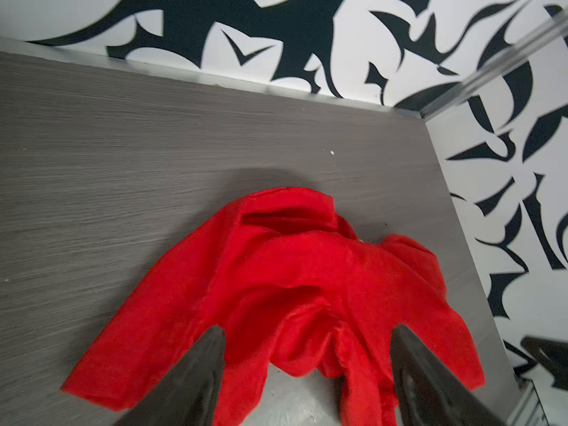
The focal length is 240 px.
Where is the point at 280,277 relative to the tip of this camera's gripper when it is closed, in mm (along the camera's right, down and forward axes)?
(-10, 26, 206)

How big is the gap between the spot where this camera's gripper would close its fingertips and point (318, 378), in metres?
0.308

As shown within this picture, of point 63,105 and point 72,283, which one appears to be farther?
point 63,105

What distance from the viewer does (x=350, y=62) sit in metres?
0.464

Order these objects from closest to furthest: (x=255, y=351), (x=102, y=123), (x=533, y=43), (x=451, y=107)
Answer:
1. (x=255, y=351)
2. (x=102, y=123)
3. (x=533, y=43)
4. (x=451, y=107)

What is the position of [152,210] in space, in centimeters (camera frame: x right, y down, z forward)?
(-16.1, -0.4, 30.9)

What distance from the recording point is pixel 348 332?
0.293 metres

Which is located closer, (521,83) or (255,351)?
(255,351)

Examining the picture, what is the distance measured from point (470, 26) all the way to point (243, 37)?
1.477 ft

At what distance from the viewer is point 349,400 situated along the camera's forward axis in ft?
0.998

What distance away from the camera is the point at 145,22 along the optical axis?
1.070 feet

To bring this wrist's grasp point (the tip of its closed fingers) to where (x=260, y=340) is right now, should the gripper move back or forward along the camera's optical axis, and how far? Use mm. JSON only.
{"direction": "forward", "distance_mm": 168}

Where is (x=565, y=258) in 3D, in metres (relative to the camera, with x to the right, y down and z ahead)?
(0.652, 0.099, 0.499)

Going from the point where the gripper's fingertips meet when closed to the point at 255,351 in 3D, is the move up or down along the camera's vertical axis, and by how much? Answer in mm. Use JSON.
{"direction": "down", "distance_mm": 87}

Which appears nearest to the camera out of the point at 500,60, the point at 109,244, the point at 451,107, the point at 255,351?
the point at 255,351

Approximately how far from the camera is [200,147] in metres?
0.357

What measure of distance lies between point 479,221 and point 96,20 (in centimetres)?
88.8

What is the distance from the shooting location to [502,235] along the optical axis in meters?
0.592

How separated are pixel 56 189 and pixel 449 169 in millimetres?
852

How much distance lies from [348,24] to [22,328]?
0.543m

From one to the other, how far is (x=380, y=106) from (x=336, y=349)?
0.557 m

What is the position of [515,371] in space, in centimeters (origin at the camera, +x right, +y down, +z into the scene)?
(62.6, 40.1, 60.4)

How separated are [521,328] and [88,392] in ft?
2.902

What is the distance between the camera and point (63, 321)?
9.94 inches

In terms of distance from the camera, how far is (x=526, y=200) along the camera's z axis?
1.782 ft

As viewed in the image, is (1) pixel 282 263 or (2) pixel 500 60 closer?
(1) pixel 282 263

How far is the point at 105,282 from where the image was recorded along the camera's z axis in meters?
0.273
